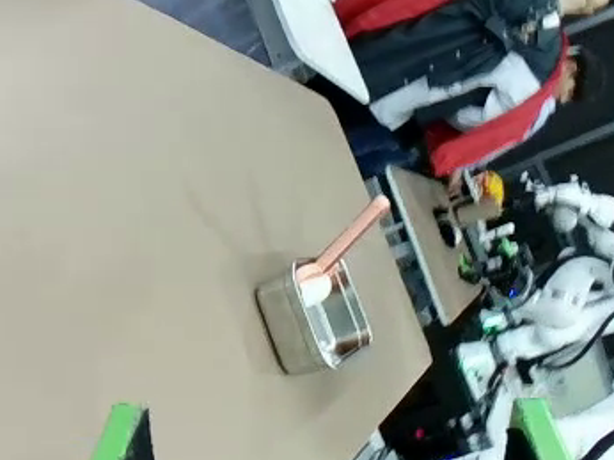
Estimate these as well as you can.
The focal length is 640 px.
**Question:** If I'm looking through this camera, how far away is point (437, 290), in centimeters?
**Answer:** 218.7

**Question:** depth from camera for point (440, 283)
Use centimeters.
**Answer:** 226.7

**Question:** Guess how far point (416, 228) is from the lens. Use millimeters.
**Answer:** 2210

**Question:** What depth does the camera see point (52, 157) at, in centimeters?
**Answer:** 48.0

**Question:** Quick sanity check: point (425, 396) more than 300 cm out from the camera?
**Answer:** no

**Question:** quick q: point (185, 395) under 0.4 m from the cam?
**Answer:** no

